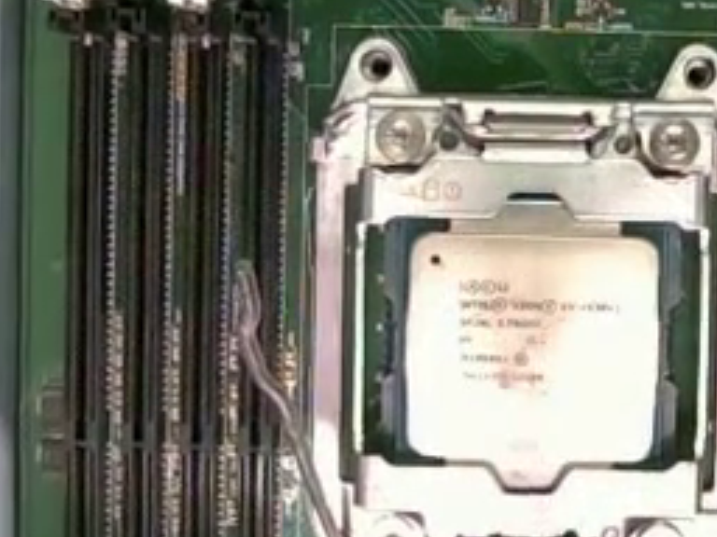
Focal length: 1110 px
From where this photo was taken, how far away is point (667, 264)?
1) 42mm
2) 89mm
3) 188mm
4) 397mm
3
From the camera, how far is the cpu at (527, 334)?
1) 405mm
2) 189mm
2
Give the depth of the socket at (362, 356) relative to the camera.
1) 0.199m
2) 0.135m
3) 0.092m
1
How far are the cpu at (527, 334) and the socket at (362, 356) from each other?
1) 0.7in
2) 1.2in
2
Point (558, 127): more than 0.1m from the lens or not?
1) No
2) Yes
2
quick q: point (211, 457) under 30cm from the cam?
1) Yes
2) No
1
